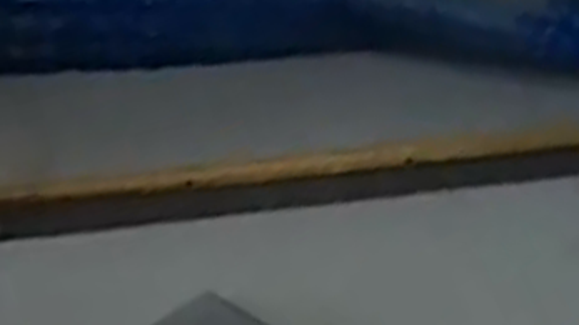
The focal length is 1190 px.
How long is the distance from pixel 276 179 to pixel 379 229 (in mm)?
64

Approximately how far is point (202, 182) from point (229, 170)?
1.5cm

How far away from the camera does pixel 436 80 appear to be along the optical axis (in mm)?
659

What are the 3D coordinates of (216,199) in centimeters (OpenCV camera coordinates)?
(-3.7, 1.8, 59.8)

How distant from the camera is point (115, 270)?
0.550m

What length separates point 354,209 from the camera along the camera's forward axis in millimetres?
574

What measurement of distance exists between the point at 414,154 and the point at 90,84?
0.642ft

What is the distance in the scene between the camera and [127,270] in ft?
1.810

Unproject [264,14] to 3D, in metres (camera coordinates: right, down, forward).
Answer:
(-0.015, -0.086, 0.693)

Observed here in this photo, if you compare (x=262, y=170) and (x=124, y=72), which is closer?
(x=262, y=170)

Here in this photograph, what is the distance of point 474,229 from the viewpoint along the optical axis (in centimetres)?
56.6

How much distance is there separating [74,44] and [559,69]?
27.1cm

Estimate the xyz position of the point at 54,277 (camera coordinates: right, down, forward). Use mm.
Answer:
(-108, 53, 546)

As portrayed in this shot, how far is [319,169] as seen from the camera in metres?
0.607

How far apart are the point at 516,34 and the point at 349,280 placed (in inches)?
7.11

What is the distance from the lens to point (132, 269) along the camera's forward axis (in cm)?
55.2

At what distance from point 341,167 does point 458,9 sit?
11.7 centimetres

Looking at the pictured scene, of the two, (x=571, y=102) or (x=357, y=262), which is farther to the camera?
(x=571, y=102)

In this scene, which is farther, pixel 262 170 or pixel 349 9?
pixel 349 9

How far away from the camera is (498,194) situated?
574 millimetres

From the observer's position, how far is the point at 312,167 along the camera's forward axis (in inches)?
23.85
